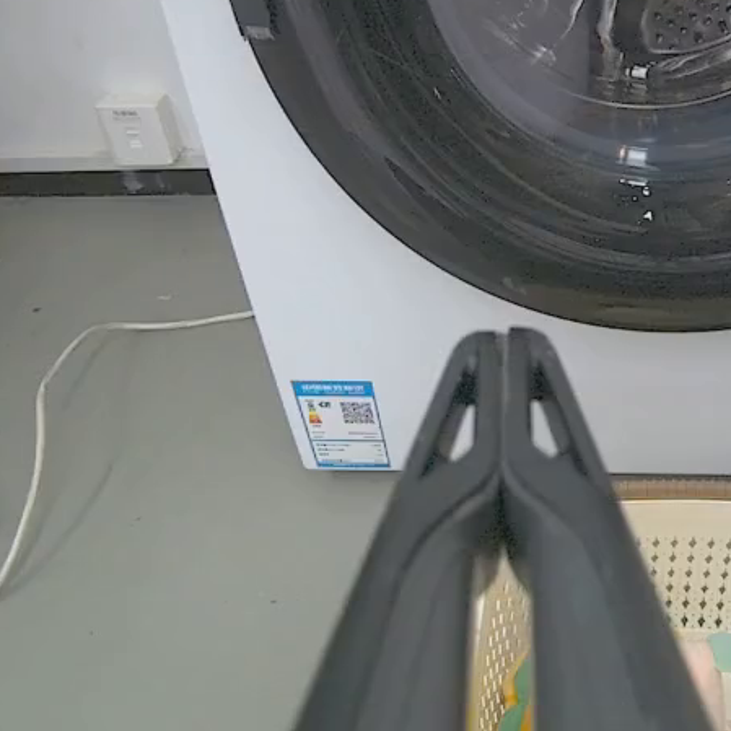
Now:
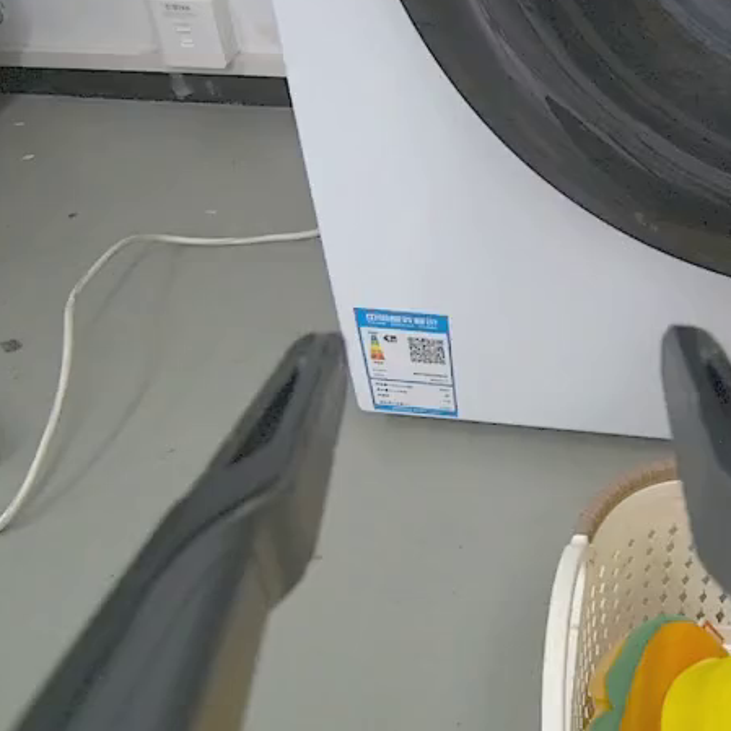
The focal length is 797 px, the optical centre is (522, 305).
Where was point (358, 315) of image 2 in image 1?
[295, 386]
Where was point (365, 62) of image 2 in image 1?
[279, 183]
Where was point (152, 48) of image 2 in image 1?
[103, 149]
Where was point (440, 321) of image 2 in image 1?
[365, 386]
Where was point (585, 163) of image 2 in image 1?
[460, 253]
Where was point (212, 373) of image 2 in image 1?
[172, 446]
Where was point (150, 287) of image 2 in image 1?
[113, 371]
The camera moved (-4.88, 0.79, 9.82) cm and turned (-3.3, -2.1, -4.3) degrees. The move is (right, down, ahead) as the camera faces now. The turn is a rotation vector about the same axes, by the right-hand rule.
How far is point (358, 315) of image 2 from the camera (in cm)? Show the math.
Match in image 1: (295, 386)
Lens distortion: small
Without the rotation = (295, 386) rotated by (3.3, 2.1, 4.3) degrees = (323, 323)
Parallax in x = 323 − 358 = -35 px
Pixels from centre = 323 − 522 = -199 px
Depth = (focal length × move right − pixels from centre × move ahead) ÷ parallax = (797 × (-4.88) − (-199) × 9.82) ÷ (-35) = (-3889.36 − (-1954.18)) ÷ (-35) = -1935.18 ÷ (-35) = 55.3 cm
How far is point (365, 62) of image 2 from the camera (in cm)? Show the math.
Match in image 1: (279, 183)
Lens distortion: small
Without the rotation = (279, 183) rotated by (3.3, 2.1, 4.3) degrees = (320, 120)
Parallax in y = 120 − 62 = 58 px
Pixels from centre = 120 − 305 = -185 px
Depth = (focal length × move down − pixels from centre × move ahead) ÷ parallax = (797 × 0.79 − (-185) × 9.82) ÷ 58 = (629.63 − (-1816.7)) ÷ 58 = 2446.33 ÷ 58 = 42.2 cm
